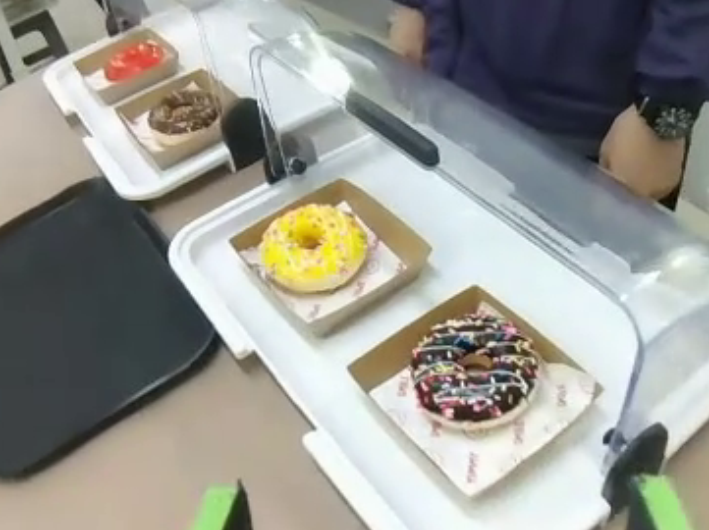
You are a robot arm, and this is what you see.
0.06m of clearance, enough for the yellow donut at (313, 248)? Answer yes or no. No
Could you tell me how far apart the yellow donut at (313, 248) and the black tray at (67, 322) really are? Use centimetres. Somewhere around 25.2cm.
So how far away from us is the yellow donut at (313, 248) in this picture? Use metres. 0.636m from the camera.
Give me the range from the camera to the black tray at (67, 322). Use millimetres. The depth is 627mm.
